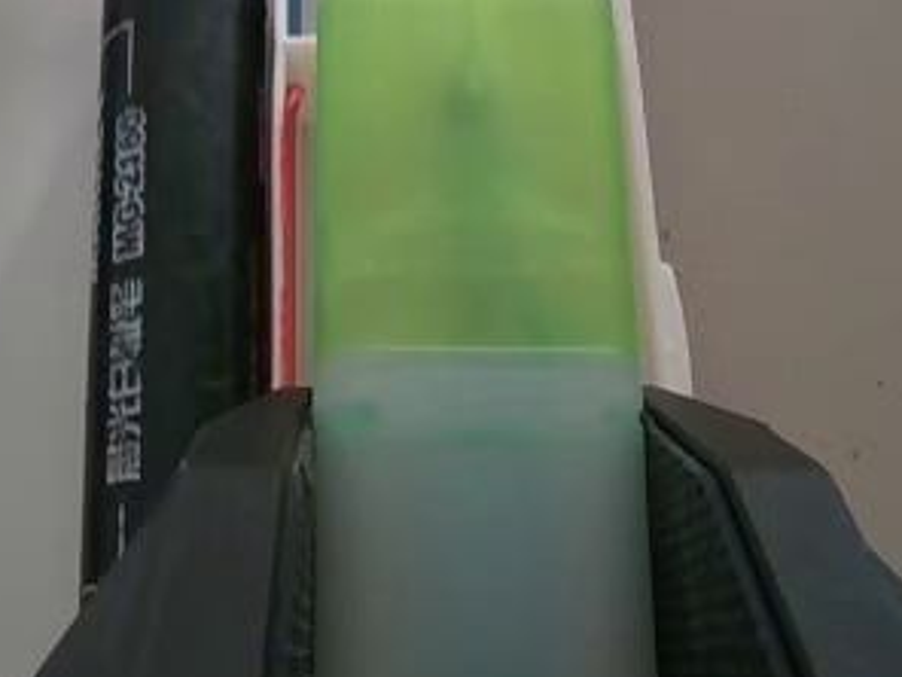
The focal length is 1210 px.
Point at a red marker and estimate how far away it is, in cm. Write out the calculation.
Pixel: (172, 211)
Edge pixels: (99, 237), (270, 244)
Span in the image = √((270 − 99)² + (244 − 237)²) = 171 px
Actual span ≈ 1.6 cm
Distance from the camera = focal length × actual span ÷ span in the image = 1210 × 1.6 ÷ 171 = 11.3 cm
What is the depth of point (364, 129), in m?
0.097
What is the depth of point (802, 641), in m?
0.063
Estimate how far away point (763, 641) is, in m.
0.064
